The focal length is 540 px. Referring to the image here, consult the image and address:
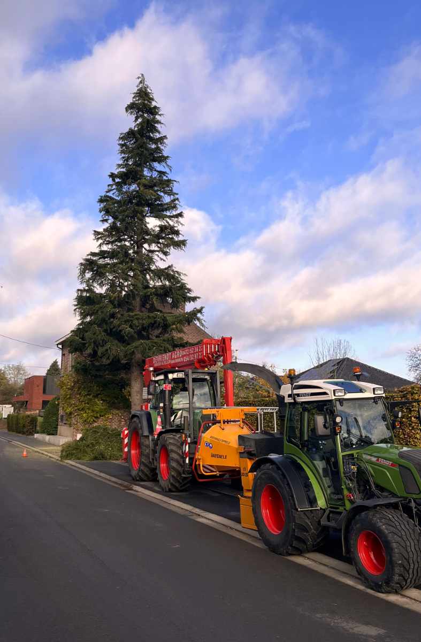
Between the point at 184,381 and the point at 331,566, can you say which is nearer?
the point at 331,566

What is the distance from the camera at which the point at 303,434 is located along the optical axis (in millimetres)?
7121

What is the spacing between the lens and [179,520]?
9.23 metres

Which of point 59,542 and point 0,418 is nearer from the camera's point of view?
point 59,542

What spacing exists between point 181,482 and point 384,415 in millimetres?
6231

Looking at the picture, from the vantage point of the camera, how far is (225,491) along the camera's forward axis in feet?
40.1

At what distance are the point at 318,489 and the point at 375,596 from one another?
4.57 ft

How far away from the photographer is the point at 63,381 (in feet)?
92.6

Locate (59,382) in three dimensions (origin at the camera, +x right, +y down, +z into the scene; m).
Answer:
(-8.10, 3.28, 29.14)

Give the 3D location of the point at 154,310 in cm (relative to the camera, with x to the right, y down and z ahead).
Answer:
(-253, -47, 2458)

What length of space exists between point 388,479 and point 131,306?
1916 centimetres

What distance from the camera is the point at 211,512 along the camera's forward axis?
9.80 m

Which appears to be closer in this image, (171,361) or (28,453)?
(171,361)

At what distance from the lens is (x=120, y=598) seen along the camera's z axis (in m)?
5.34

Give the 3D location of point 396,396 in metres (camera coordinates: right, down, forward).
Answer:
(3.98, 1.61, 11.64)

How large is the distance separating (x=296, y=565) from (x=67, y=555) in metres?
2.89

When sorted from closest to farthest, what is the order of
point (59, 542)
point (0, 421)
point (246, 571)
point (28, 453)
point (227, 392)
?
point (246, 571) → point (59, 542) → point (227, 392) → point (28, 453) → point (0, 421)

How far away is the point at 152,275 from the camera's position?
2420cm

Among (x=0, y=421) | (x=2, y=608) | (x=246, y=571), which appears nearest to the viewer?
(x=2, y=608)

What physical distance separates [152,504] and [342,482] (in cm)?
565

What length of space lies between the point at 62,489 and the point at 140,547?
6084 millimetres

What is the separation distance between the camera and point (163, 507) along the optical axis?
10445 mm

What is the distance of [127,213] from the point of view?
2395 cm
